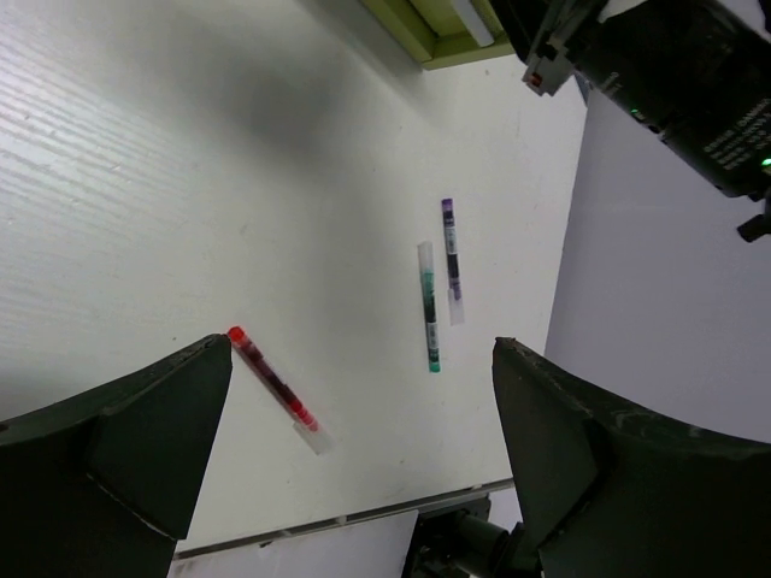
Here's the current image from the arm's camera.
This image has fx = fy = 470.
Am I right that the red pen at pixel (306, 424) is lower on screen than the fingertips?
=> Yes.
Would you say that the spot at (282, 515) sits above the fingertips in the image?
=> No.
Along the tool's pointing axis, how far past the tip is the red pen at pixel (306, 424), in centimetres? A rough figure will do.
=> Around 7 centimetres.
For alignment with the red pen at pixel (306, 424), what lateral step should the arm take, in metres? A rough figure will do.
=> 0.05 metres to the left.
